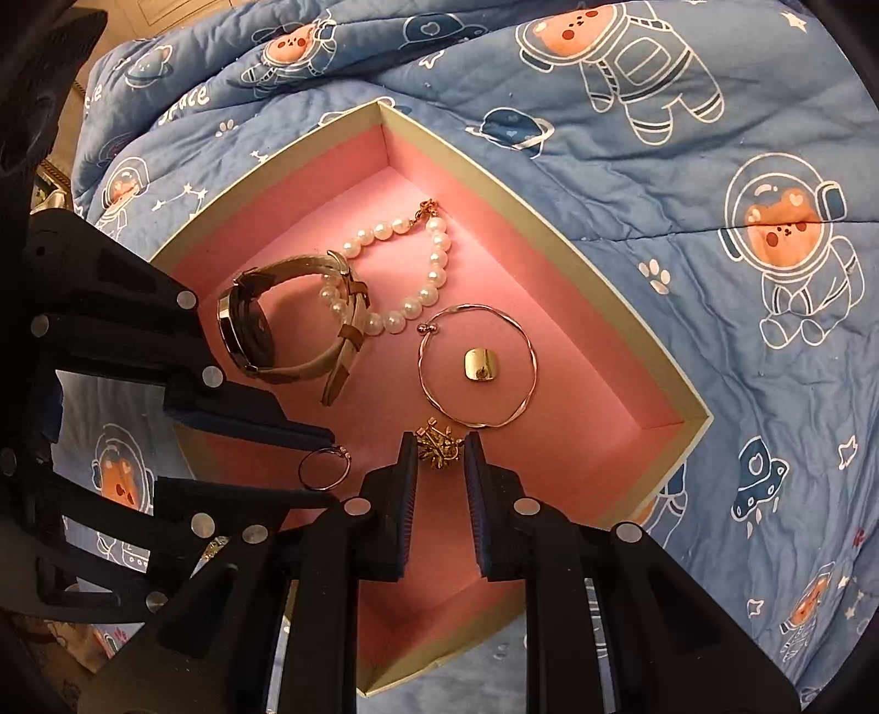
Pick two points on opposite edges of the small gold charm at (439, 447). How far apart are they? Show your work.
True span ≈ 1.9 cm
Edge pixels: (419, 428), (453, 461)
Span in the image = √((453 - 419)² + (461 - 428)²) = 47 px
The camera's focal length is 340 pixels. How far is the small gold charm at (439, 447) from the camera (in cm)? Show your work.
Depth = focal length × true span / span in the image = 340 × 1.9 / 47 = 13.7 cm
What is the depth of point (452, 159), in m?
0.123
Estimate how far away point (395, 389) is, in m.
0.141
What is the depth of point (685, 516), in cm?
11.7
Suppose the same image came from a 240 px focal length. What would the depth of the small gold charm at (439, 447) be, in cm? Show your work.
Depth = focal length × true span / span in the image = 240 × 1.9 / 47 = 9.7 cm
